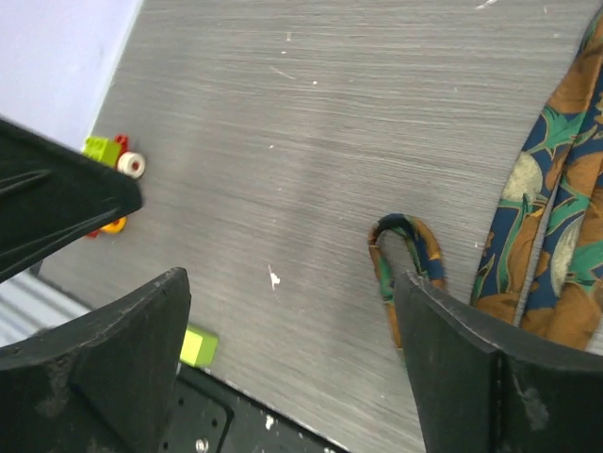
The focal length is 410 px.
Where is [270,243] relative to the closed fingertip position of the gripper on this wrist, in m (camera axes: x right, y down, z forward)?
(-0.024, -0.005, 0.220)

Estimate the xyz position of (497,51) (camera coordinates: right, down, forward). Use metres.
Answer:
(0.154, -0.138, 0.322)

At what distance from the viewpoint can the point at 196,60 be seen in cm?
46.6

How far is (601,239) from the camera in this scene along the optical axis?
0.823 feet

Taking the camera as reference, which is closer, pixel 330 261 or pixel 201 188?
pixel 330 261

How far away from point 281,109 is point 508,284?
0.254 m

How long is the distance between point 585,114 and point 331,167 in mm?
188

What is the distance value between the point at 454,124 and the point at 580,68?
8.8 centimetres

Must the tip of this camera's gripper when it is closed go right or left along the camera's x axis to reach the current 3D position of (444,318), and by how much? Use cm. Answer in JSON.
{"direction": "right", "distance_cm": 4.0}

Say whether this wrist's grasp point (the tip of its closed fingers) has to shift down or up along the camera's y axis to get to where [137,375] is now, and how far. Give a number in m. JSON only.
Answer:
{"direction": "down", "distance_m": 0.017}

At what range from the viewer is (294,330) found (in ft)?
1.118

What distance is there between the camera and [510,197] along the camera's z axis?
0.945 feet

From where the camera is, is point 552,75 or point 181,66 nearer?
point 552,75

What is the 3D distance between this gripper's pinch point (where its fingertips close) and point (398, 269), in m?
0.185

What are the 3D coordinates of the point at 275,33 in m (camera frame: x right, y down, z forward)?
(-0.027, -0.200, 0.425)

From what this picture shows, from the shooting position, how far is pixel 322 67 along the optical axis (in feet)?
1.276

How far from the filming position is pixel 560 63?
30.0cm

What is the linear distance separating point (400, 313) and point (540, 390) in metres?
0.083

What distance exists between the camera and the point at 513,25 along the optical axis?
12.63 inches

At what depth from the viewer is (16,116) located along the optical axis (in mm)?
502

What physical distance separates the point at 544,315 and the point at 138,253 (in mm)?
377

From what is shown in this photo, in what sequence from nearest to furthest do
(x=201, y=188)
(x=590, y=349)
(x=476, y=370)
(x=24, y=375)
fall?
(x=24, y=375), (x=476, y=370), (x=590, y=349), (x=201, y=188)

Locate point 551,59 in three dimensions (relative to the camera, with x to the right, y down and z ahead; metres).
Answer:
(0.186, -0.124, 0.302)

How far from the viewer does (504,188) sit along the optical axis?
11.57 inches

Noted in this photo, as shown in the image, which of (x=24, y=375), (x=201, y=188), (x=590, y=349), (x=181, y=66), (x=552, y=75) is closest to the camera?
(x=24, y=375)

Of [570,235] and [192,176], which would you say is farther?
[192,176]

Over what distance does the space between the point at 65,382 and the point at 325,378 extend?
0.273 m
